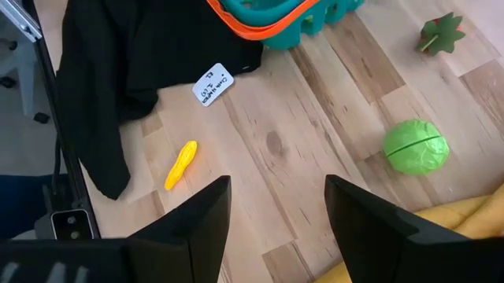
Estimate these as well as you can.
Q: What's the move from fingertips to the white tag, per gripper axis? Answer in a sentence.
A: Relative to the jaws and in their own frame, the white tag is 6.6 cm to the left, 1.2 cm up and 22.5 cm forward.
Q: Is the green ball to the gripper's left or to its right? Answer in a sentence.
A: With respect to the fingers, the green ball is located on the right.
Q: Tell me the along-axis distance from the gripper's tips to the green ball. Answer in a sentence.
A: Projected onto the approach axis, the distance from the fingertips to the green ball comes to 10.8 cm.
